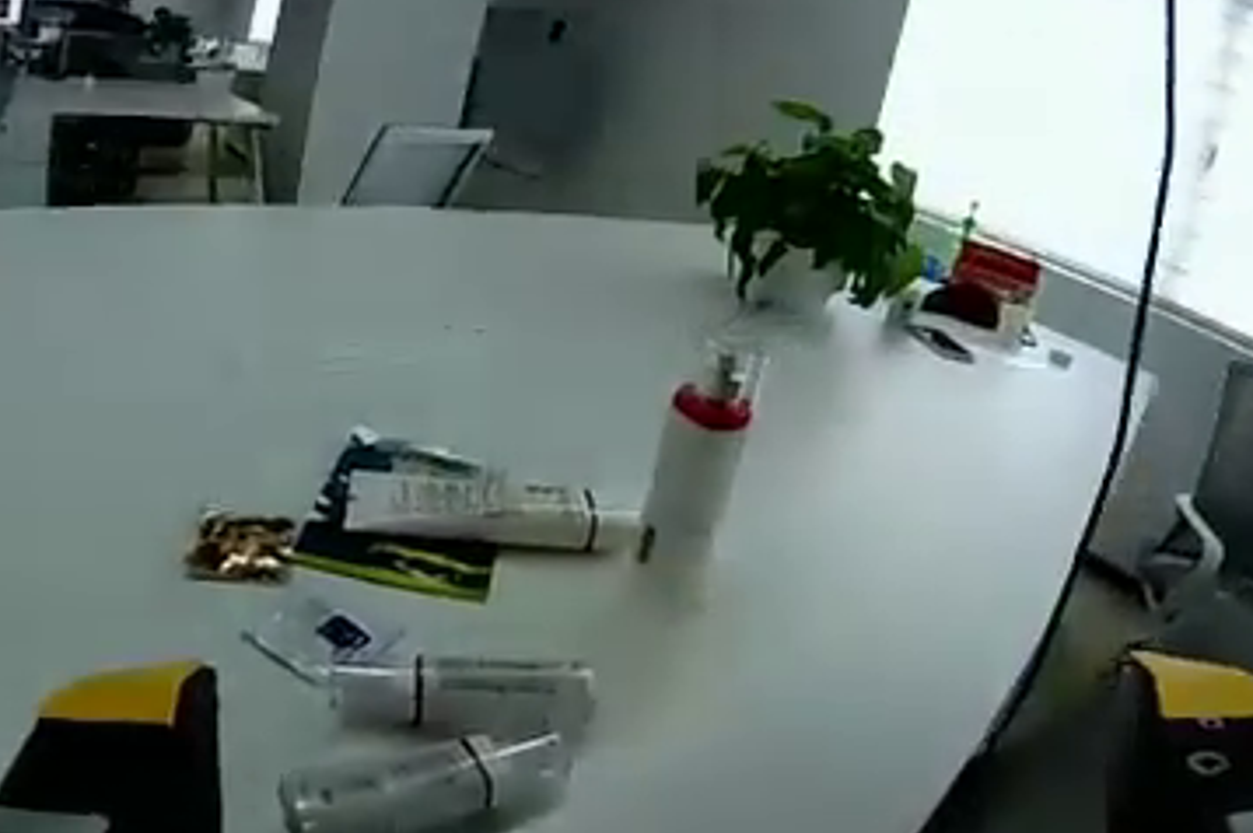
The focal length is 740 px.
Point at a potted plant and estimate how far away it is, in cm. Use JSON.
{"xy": [813, 201], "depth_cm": 111.7}
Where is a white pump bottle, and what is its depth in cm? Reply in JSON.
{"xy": [687, 474], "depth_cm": 41.9}
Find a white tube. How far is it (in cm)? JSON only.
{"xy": [484, 516], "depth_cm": 43.6}
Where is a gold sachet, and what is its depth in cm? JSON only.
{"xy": [243, 544], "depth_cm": 36.8}
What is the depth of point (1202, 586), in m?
1.264
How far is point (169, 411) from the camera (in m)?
0.467
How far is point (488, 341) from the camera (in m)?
0.771
